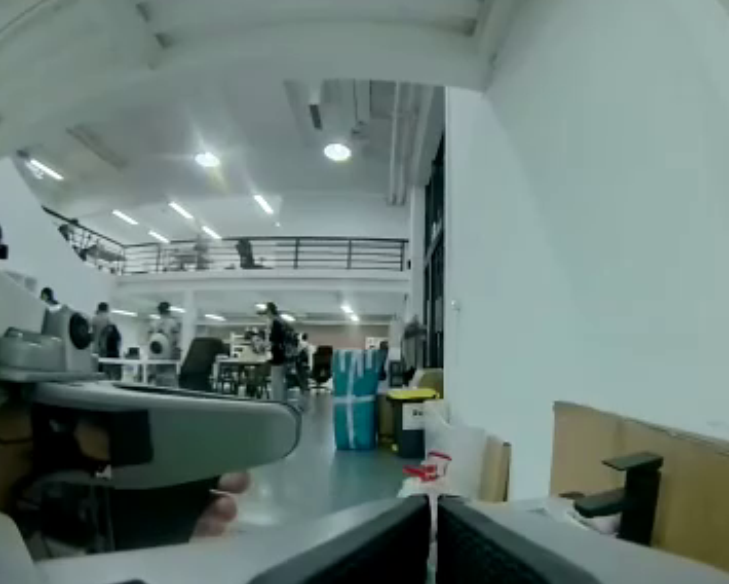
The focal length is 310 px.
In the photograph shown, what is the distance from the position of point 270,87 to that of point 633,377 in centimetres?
596.3

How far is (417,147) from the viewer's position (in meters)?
5.444

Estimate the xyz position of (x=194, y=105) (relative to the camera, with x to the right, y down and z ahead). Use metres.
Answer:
(-3.055, -3.243, 4.991)

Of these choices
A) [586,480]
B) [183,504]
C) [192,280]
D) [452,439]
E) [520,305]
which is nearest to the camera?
[183,504]

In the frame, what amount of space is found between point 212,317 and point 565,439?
7.434 meters

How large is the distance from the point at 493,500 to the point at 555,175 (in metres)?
1.282

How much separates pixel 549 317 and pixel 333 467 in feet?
6.688

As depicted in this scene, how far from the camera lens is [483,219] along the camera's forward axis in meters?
1.688

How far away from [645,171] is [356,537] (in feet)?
2.618

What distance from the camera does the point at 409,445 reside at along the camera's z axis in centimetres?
225.3

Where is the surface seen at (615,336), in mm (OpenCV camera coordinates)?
(567, 87, 549)

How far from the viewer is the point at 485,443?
1.233m

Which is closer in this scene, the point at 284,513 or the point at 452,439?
the point at 452,439

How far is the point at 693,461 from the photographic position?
0.258m

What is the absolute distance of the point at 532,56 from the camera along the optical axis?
105.2 centimetres

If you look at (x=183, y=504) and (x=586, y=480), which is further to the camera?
(x=586, y=480)

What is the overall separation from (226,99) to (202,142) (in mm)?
1215

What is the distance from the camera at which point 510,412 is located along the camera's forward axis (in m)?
1.097

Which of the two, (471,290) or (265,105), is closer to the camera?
(471,290)

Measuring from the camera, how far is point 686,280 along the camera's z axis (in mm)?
362

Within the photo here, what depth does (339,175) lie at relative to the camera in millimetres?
6722

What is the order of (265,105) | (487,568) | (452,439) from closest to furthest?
(487,568)
(452,439)
(265,105)

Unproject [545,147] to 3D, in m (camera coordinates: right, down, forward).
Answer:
(0.626, -0.555, 0.963)
